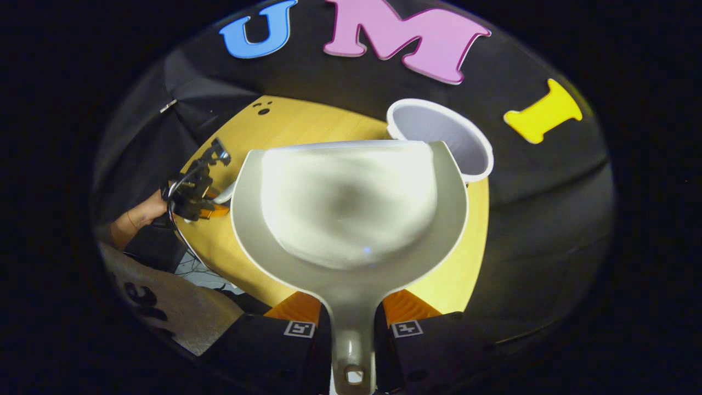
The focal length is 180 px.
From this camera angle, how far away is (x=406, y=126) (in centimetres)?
38.2

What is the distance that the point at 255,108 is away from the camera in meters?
0.623

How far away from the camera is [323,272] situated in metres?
0.138

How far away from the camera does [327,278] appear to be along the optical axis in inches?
5.02

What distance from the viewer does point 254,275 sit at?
36.2cm

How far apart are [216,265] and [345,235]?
449mm

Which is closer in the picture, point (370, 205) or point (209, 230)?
point (370, 205)

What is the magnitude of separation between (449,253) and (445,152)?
111 millimetres

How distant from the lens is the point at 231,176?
1.535 feet

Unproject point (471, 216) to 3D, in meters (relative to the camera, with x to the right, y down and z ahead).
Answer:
(0.407, 0.056, 0.493)

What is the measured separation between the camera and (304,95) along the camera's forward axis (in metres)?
0.590

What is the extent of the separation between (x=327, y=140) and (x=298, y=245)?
19.46 inches

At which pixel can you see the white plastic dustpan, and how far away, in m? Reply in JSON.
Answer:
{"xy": [351, 214], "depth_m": 0.168}

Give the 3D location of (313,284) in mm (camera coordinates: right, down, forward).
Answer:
(-29, 69, 115)

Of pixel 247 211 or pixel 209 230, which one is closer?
pixel 247 211

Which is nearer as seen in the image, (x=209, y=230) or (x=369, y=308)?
(x=369, y=308)

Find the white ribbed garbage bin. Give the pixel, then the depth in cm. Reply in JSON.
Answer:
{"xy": [466, 145], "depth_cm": 34.0}

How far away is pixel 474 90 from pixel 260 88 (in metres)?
0.850

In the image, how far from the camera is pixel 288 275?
117 mm
